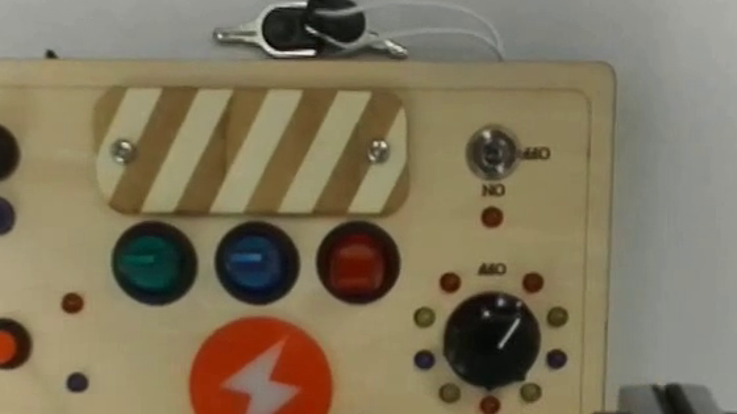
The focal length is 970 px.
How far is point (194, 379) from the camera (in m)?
0.271
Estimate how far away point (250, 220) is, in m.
0.264
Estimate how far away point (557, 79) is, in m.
0.258
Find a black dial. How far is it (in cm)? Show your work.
Position in the image: (492, 338)
Edges: (444, 341), (540, 341)
Apparent size = 540 - 444 = 96 px
Physical size ≈ 2.6 cm
Distance = focal length × physical size / apparent size = 970 × 2.6 / 96 = 26.3 cm
